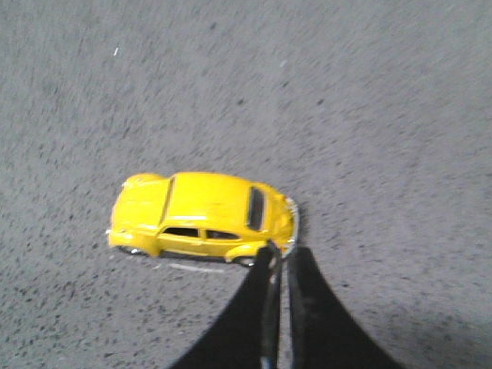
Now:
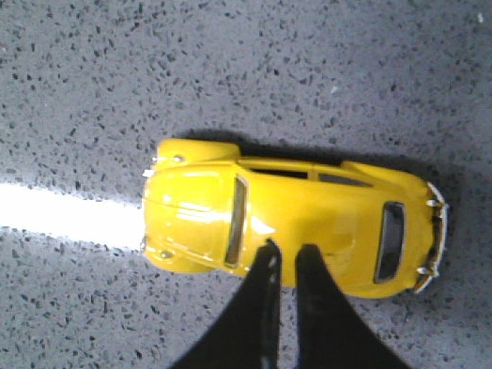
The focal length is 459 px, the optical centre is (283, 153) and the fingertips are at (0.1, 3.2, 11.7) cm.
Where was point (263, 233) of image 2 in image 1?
[183, 204]
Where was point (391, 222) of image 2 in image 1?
[254, 195]
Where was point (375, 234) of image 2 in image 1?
[244, 199]
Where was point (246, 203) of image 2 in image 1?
[173, 190]
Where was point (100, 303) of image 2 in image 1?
[69, 290]
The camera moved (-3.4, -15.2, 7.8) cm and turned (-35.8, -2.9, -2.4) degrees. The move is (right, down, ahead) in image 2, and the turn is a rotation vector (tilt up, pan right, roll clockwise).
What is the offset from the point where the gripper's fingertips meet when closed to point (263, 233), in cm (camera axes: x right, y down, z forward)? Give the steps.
Match in image 1: (183, 204)
Lens distortion: small
Corrected for the turn = (183, 204) rotated by (35.8, 2.9, 2.4) degrees = (200, -110)
Shift in y = -110 − 233 = -343 px
Pixels from centre = -110 − 153 = -263 px
Depth = (focal length × move down − pixels from centre × move ahead) / shift = (459 × (-15.2) − (-263) × 7.8) / (-343) = (-6976.8 − (-2051.4)) / (-343) = -4925.4 / (-343) = 14.4 cm
Right of the camera = (x − centre x) × depth / focal length = (263 − 283) × 14.4 / 459 = -0.6 cm
Down from the camera = (y − centre y) × depth / focal length = (233 − 153) × 14.4 / 459 = 2.5 cm
From the fingertips = (right, down, depth) − fingertips = (-0.6, 2.5, 14.4) − (0.1, 3.2, 11.7) = (-0.7, -0.7, 2.7) cm
Is that point where the fingertips would close? no
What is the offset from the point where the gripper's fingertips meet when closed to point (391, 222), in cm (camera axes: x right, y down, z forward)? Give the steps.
Match in image 1: (254, 195)
Lens distortion: small
Corrected for the turn = (254, 195) rotated by (35.8, 2.9, 2.4) degrees = (280, -119)
Shift in y = -119 − 222 = -341 px
Pixels from centre = -119 − 153 = -272 px
Depth = (focal length × move down − pixels from centre × move ahead) / shift = (459 × (-15.2) − (-272) × 7.8) / (-341) = (-6976.8 − (-2121.6)) / (-341) = -4855.2 / (-341) = 14.2 cm
Right of the camera = (x − centre x) × depth / focal length = (391 − 283) × 14.2 / 459 = 3.3 cm
Down from the camera = (y − centre y) × depth / focal length = (222 − 153) × 14.2 / 459 = 2.1 cm
From the fingertips = (right, down, depth) − fingertips = (3.3, 2.1, 14.2) − (0.1, 3.2, 11.7) = (3.2, -1.1, 2.5) cm
Is that point where the fingertips would close? no
